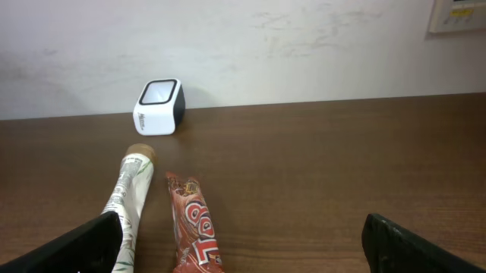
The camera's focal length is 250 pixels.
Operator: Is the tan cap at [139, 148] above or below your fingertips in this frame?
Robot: Above.
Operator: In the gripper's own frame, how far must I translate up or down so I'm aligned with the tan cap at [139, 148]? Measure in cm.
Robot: Down: 10.8 centimeters.
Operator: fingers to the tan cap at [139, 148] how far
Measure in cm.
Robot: About 33.5 centimeters.
